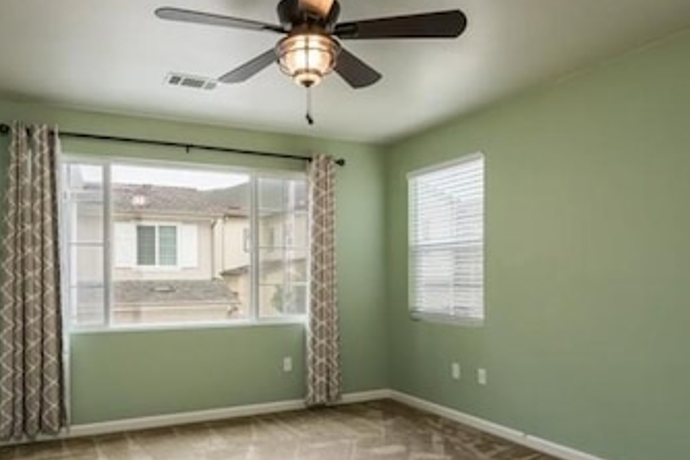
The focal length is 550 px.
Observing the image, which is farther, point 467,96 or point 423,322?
point 423,322

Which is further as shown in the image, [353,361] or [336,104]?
[353,361]

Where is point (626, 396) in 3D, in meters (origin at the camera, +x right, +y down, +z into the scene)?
(1.66, 1.02, 3.47)

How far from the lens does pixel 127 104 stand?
4.10 meters

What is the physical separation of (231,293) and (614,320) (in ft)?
9.55

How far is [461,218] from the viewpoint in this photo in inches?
190

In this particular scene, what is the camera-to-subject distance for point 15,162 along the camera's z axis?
12.4ft

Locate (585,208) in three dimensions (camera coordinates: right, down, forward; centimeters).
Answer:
(152, -12, 383)

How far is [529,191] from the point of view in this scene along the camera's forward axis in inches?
166

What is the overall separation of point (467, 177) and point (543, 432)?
81.7 inches

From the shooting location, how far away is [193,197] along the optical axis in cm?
467

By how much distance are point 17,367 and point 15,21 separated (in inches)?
92.2

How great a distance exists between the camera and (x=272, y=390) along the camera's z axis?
4.83 metres

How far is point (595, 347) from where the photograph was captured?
12.1 feet

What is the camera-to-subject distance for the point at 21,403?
143 inches

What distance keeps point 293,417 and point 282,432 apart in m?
0.43

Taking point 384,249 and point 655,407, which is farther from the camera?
point 384,249

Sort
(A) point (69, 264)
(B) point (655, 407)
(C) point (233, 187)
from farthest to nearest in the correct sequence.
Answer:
(C) point (233, 187)
(A) point (69, 264)
(B) point (655, 407)

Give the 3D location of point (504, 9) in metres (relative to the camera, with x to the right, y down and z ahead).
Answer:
(0.76, -1.07, 2.96)

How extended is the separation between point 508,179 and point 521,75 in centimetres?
79

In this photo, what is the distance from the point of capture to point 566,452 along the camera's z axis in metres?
3.77

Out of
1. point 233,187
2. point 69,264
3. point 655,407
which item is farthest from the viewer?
point 233,187

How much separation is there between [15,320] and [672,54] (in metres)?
4.45
